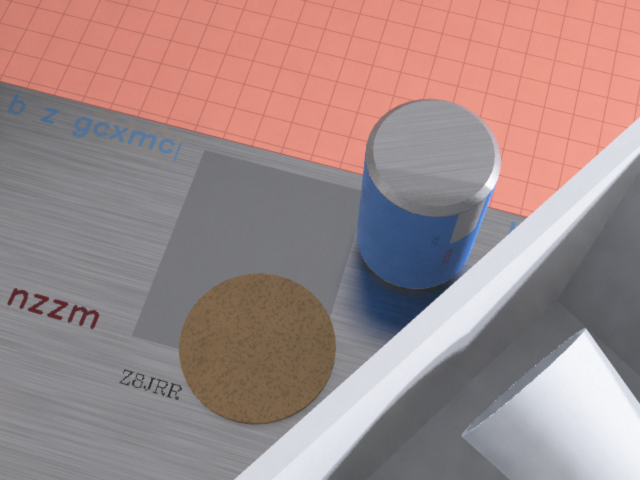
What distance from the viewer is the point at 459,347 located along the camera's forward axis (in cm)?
43.7

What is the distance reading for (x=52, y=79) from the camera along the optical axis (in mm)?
1766

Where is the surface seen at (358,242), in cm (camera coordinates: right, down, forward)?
(2.4, 0.2, 60.7)

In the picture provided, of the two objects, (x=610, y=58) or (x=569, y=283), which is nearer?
(x=569, y=283)

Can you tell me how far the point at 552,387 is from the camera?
387 millimetres

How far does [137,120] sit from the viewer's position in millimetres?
654

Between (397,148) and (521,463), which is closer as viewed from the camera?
(521,463)

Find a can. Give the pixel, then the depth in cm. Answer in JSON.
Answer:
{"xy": [425, 191], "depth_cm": 50.9}

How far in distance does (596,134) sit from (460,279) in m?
1.447

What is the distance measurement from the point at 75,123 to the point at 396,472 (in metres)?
0.316

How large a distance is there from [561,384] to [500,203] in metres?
1.304

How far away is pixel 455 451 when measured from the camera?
0.558 meters

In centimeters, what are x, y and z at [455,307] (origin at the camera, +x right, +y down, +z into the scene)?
(5.1, 2.6, 36.4)

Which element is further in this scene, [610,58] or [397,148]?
[610,58]

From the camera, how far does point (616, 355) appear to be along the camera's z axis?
23.00 inches

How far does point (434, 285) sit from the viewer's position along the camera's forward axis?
1.964ft

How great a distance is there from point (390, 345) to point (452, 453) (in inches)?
8.81

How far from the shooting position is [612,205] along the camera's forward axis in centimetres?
46.7
